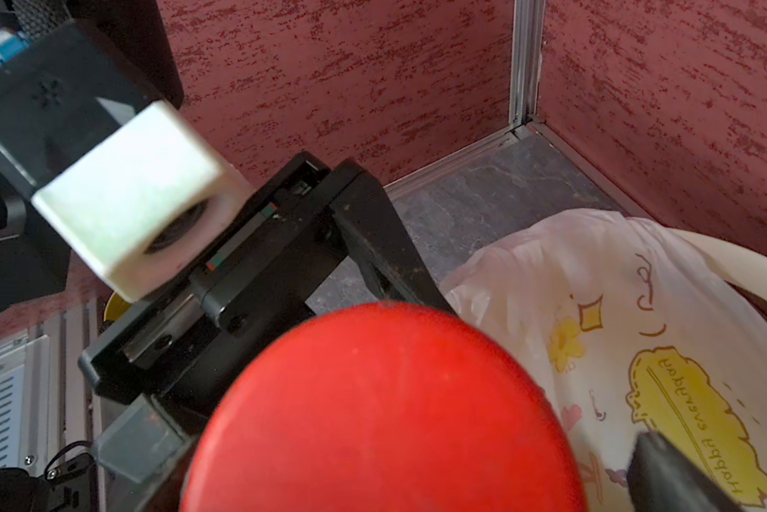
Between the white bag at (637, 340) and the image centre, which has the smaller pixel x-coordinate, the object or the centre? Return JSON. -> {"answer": "the centre"}
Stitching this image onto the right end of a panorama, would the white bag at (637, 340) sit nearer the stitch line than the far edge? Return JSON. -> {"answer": "no"}
